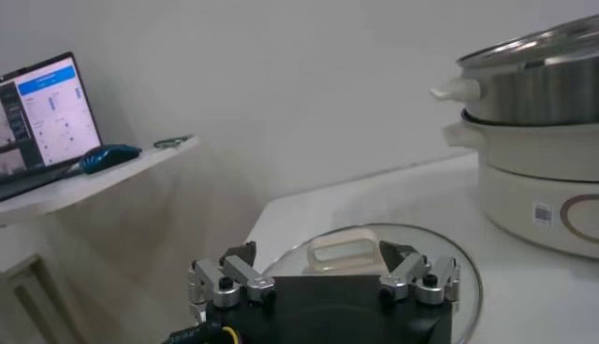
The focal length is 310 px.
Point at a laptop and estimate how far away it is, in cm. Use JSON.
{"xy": [49, 132], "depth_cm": 73.3}
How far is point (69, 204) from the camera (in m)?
0.366
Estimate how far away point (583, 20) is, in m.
0.435
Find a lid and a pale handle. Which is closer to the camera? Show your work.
Lid: at (431, 244), depth ≈ 41.0 cm
Pale handle: at (460, 90), depth ≈ 35.6 cm
Comparison: 35.6 < 41.0
Answer: pale handle
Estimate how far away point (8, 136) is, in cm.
75.3
